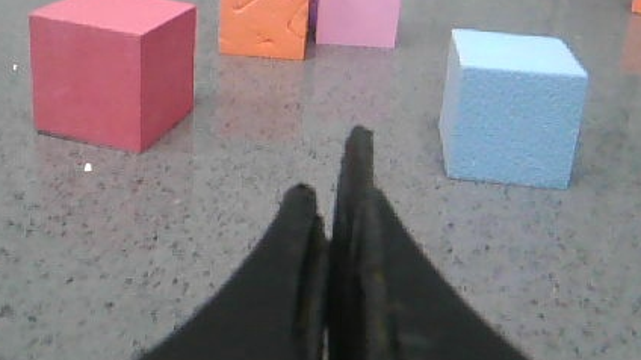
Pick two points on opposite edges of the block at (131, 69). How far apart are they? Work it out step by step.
Physical size ~ 7.9 cm
Opposite edges: (32, 66), (192, 72)
Size in pixels = sqrt((192 - 32)**2 + (72 - 66)**2) = 160 px
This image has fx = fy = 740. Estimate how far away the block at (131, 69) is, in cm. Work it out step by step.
Distance = focal length * physical size / size in pixels = 740 * 7.9 / 160 = 36.5 cm
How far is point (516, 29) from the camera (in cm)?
63.4
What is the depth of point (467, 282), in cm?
28.8
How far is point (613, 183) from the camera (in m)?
0.376
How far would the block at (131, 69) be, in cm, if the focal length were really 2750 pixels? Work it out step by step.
Distance = focal length * physical size / size in pixels = 2750 * 7.9 / 160 = 135.8 cm
